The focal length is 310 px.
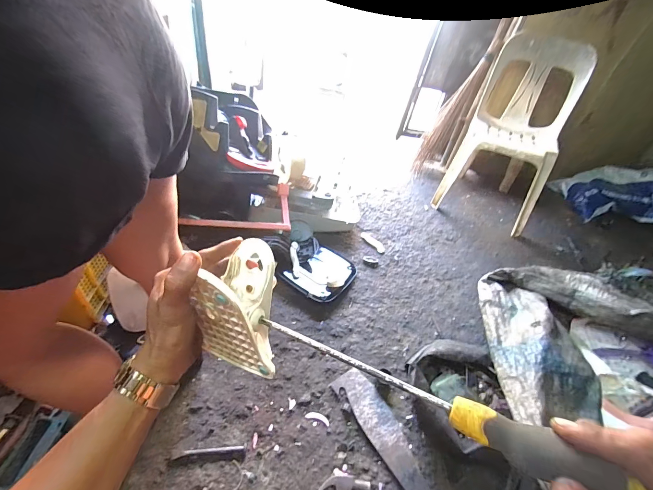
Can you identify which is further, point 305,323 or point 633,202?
point 633,202

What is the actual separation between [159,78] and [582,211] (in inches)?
82.47

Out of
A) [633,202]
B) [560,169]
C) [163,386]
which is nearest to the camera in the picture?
[163,386]

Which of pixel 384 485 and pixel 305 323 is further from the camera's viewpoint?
pixel 305 323

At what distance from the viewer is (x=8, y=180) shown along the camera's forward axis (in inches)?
12.60

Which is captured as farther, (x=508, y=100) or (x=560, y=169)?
(x=560, y=169)

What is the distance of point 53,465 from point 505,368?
0.89 m

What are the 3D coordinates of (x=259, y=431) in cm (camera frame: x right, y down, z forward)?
(-17.4, 48.2, 79.5)

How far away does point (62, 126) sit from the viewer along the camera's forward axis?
321mm

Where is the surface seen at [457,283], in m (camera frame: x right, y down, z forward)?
(0.532, 0.157, 1.251)

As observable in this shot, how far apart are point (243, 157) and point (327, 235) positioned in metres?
0.48

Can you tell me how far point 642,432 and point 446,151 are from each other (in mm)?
1923

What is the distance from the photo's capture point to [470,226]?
1.55 metres

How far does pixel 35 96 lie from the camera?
12.06 inches

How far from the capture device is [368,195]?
1647mm

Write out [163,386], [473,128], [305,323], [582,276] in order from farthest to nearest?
1. [473,128]
2. [582,276]
3. [305,323]
4. [163,386]

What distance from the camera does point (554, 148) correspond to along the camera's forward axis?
1.37m

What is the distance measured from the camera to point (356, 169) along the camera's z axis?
5.851 ft

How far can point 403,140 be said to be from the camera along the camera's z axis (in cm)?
202.3

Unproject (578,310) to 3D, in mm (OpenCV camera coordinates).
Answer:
(813, 210, 991)

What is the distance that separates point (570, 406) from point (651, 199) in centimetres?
151.2

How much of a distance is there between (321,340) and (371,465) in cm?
36.5

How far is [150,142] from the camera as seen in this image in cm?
39.0
